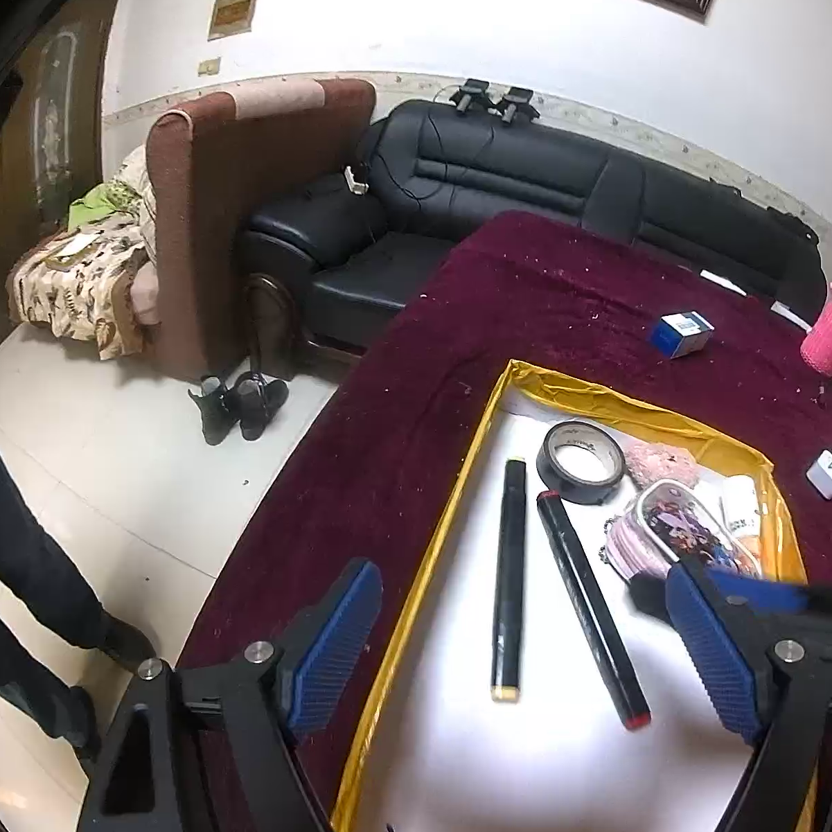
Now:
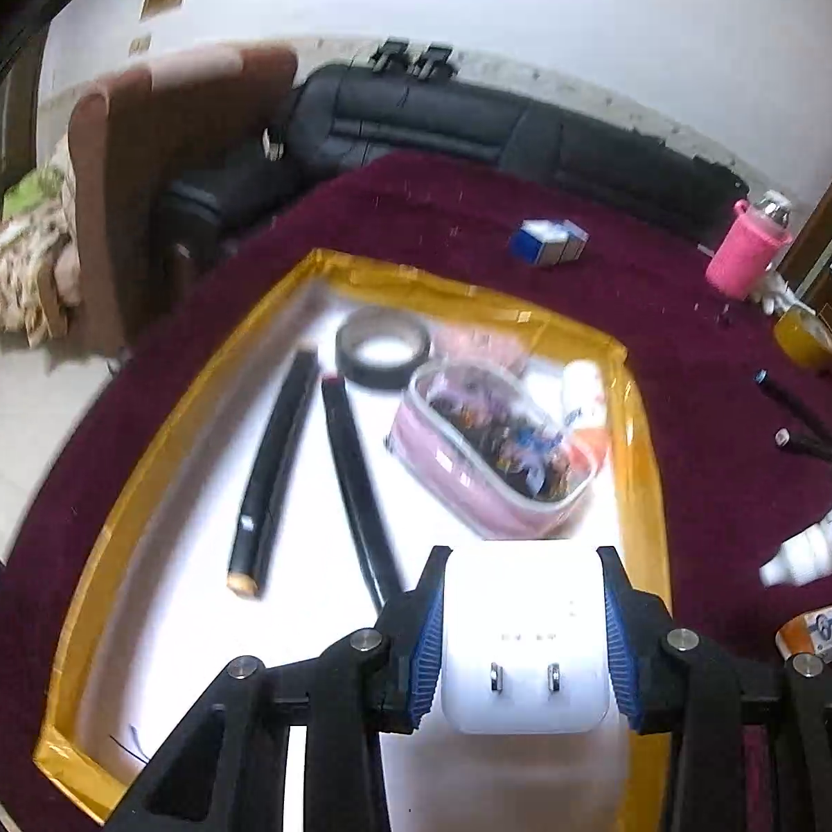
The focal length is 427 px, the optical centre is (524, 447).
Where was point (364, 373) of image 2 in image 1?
[574, 487]
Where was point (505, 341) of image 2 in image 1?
[685, 458]
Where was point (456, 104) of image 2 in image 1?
[540, 151]
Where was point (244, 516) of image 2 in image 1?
[500, 633]
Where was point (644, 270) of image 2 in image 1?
[754, 354]
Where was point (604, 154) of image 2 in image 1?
[684, 206]
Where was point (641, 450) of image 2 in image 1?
[794, 559]
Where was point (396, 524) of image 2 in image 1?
[620, 627]
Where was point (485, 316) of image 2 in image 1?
[662, 430]
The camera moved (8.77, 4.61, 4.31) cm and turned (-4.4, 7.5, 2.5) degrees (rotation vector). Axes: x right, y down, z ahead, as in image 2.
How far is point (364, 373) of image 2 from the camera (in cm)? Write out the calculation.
Match in image 1: (574, 487)
Lens distortion: too large to triangulate
Depth ≈ 22.6 cm
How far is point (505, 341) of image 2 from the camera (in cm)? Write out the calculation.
Match in image 1: (685, 458)
Lens distortion: too large to triangulate
Depth ≈ 26.0 cm
